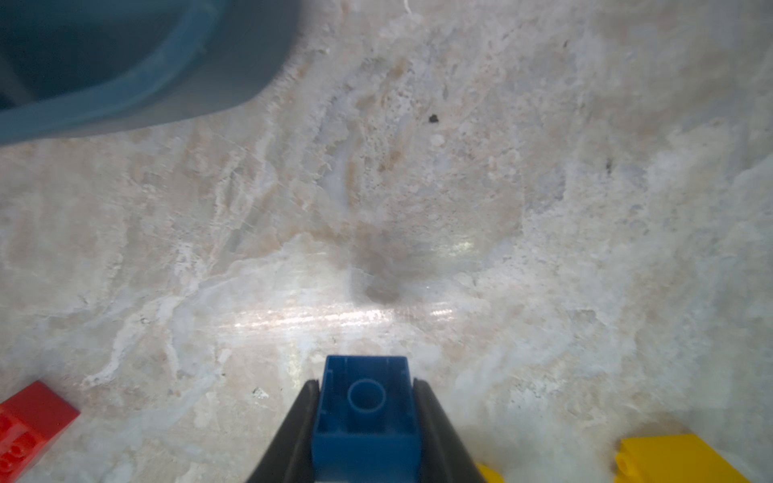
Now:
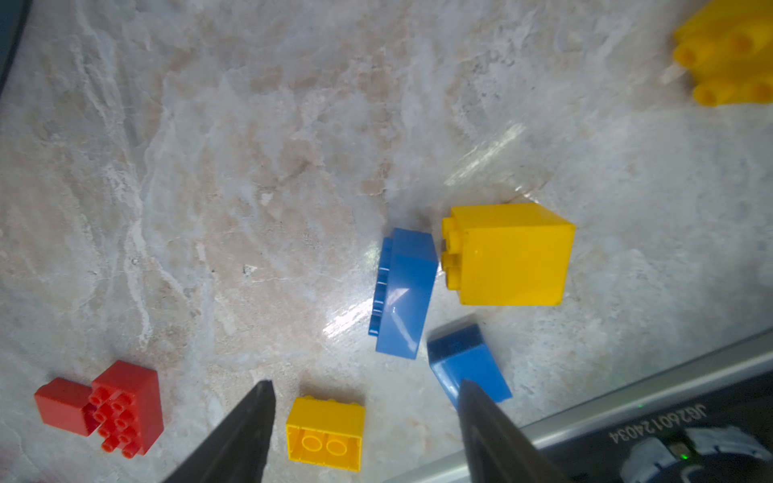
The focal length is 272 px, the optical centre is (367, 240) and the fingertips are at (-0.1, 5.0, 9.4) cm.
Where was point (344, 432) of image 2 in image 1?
out of view
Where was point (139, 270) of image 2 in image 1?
[143, 329]
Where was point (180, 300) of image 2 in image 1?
[166, 375]
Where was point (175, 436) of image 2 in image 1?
[45, 475]
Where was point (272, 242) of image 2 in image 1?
[297, 388]
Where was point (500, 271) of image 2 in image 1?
out of view
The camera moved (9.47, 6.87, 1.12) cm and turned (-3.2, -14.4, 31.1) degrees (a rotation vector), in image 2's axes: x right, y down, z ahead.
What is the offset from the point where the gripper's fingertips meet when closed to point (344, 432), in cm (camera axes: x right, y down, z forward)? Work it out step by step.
Same point in image 1: out of view, so can't triangulate
Depth by eye ≈ 16.4 cm
Right of the camera ≈ -1.3 cm
Down from the camera ≈ 10.9 cm
From the fingertips = (right, down, depth) − fingertips = (-1.3, 10.9, 16.4) − (-0.1, 5.0, 9.4) = (-1.2, 5.9, 7.0) cm
Between the fingers? no
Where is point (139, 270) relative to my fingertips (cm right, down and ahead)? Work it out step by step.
Same point in image 1: (143, 329)
Lens distortion: small
With the camera's turn undone = (143, 329) rotated by (3.2, 14.4, -31.1) degrees = (300, 374)
Disparity in x = 300 − 139 = 161 px
Pixels from centre = 300 − 367 = -67 px
Depth = (focal length × move right − pixels from centre × move ahead) ÷ disparity = (272 × 9.47 − (-67) × 1.12) ÷ 161 = (2575.84 − (-75.04)) ÷ 161 = 2650.88 ÷ 161 = 16.5 cm
Right of the camera = (x − centre x) × depth ÷ focal length = (139 − 367) × 16.5 ÷ 272 = -13.8 cm
Down from the camera = (y − centre y) × depth ÷ focal length = (270 − 240) × 16.5 ÷ 272 = 1.8 cm
From the fingertips = (right, down, depth) − fingertips = (-13.8, 1.8, 16.5) − (-0.1, 5.0, 9.4) = (-13.7, -3.2, 7.1) cm
Between the fingers? no
